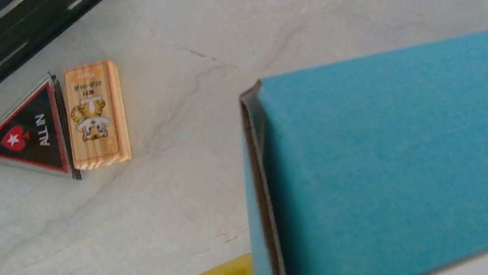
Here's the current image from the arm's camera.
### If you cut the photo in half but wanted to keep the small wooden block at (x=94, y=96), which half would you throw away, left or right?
Right.

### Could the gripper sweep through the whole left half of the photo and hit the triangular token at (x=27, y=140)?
Yes.

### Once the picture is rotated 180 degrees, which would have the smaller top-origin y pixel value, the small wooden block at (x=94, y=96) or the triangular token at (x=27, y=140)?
The triangular token.

